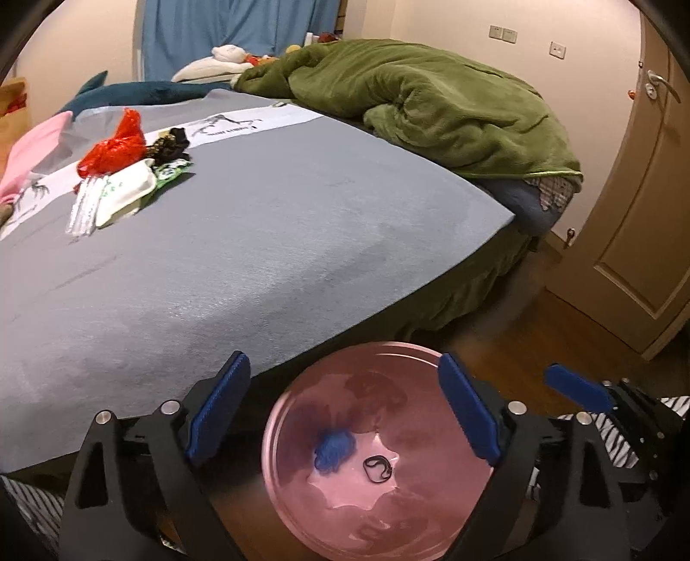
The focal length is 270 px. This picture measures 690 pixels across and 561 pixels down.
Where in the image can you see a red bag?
(114,149)

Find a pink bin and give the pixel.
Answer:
(431, 509)

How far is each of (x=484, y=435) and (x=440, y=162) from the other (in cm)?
42.0

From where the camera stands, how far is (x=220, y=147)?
419 millimetres

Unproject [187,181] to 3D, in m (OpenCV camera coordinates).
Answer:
(-0.226, -0.142, 0.310)

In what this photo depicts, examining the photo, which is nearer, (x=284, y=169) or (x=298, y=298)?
(x=298, y=298)

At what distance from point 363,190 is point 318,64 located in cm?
81.4

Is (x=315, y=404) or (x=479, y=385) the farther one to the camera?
(x=315, y=404)

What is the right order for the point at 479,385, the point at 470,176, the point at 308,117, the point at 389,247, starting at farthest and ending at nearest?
the point at 308,117 > the point at 470,176 > the point at 389,247 > the point at 479,385

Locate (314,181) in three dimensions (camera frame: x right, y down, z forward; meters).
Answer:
(-0.040, -0.127, 0.321)

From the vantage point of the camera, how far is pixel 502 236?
1.343 feet

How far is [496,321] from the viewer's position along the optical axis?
27.06 inches

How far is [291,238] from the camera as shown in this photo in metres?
0.239

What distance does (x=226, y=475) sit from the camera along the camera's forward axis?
1.129 feet

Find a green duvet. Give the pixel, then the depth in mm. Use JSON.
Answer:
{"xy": [431, 99], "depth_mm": 329}

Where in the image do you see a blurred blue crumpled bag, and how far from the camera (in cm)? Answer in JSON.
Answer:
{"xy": [334, 447], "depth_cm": 37.9}

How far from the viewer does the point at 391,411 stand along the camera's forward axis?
38.9 centimetres

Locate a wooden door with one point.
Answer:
[638,216]

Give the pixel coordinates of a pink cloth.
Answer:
[30,151]

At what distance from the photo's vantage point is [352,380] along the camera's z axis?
0.312 m

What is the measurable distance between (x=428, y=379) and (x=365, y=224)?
0.205 m

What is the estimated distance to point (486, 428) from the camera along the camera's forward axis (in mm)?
66

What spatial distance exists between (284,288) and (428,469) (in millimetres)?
373
